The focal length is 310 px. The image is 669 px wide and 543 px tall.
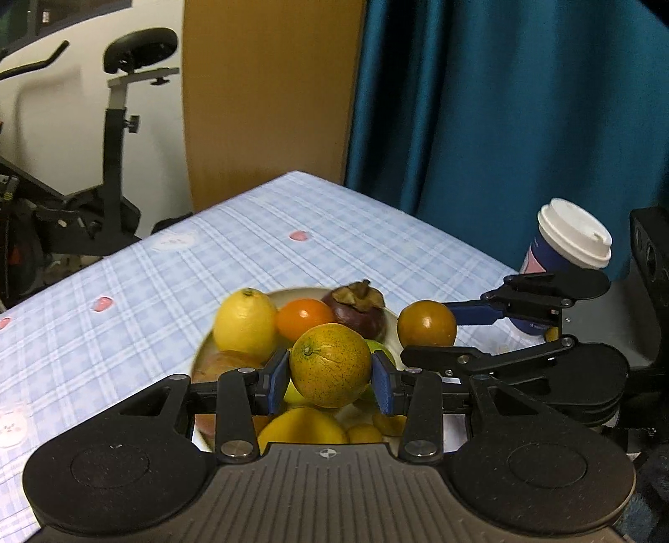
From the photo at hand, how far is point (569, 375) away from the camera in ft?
0.336

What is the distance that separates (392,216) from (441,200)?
0.105 m

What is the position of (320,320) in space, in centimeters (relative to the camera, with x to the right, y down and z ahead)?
(-0.7, 2.7, 20.7)

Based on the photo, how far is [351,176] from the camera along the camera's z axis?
2.034ft

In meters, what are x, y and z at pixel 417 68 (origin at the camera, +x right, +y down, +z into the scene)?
(0.150, -0.366, 0.433)

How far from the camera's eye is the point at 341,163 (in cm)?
59.6

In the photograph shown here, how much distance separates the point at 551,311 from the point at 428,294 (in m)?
0.178

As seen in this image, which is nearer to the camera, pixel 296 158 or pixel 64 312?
pixel 64 312

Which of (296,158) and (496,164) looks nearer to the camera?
(496,164)

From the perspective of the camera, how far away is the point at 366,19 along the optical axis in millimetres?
404

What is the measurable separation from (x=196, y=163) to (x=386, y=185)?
37.4 cm

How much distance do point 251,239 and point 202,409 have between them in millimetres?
312

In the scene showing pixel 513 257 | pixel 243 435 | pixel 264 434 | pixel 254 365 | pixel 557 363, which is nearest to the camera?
pixel 243 435

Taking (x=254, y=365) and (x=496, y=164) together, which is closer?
(x=254, y=365)

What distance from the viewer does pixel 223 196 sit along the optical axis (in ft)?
1.823

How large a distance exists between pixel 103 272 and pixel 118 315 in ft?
0.299

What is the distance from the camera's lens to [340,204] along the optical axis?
18.63 inches

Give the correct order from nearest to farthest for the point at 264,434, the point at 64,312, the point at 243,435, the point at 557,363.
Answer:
the point at 243,435 < the point at 557,363 < the point at 264,434 < the point at 64,312

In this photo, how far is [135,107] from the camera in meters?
0.794

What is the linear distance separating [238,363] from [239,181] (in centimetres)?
45.4

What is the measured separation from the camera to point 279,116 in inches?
19.20

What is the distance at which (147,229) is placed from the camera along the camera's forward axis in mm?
1089

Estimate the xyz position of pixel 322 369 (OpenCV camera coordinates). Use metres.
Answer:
(-0.003, 0.036, 0.122)
